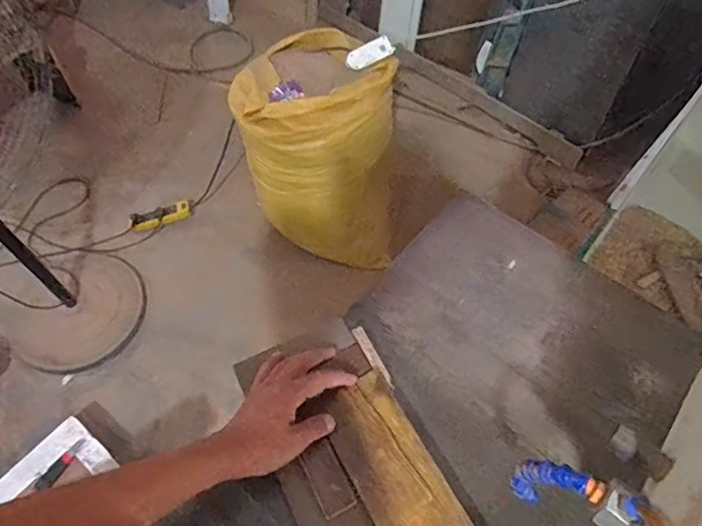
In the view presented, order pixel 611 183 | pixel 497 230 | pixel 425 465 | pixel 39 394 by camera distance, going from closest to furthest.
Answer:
pixel 425 465
pixel 497 230
pixel 39 394
pixel 611 183

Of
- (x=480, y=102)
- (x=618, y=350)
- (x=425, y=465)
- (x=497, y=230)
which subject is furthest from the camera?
(x=480, y=102)

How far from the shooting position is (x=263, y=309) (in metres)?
1.711

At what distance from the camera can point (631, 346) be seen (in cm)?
63.9

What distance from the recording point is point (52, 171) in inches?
83.00

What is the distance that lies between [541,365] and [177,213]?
142.7 cm

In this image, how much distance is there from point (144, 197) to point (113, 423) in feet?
2.629

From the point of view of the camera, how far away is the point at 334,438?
1.780ft

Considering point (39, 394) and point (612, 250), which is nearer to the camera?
point (612, 250)

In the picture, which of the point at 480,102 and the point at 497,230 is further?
the point at 480,102

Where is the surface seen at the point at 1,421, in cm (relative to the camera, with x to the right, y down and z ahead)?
(-97.6, 44.4, 148.8)

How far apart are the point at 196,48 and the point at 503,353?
6.671 feet

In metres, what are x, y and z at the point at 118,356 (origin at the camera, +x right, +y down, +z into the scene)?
(-0.689, 0.276, 1.580)

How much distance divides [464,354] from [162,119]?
6.283 ft

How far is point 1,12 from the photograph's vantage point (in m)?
1.747

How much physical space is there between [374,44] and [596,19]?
92.8 cm

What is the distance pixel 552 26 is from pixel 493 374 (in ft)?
5.574

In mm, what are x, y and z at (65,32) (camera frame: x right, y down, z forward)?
(-1102, -888, 2056)

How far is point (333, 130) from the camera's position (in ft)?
4.346

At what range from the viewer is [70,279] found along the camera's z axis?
5.581 ft

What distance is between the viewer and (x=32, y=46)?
6.210 feet

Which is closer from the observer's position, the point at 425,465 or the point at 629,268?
the point at 425,465

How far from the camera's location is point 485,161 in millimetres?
2178
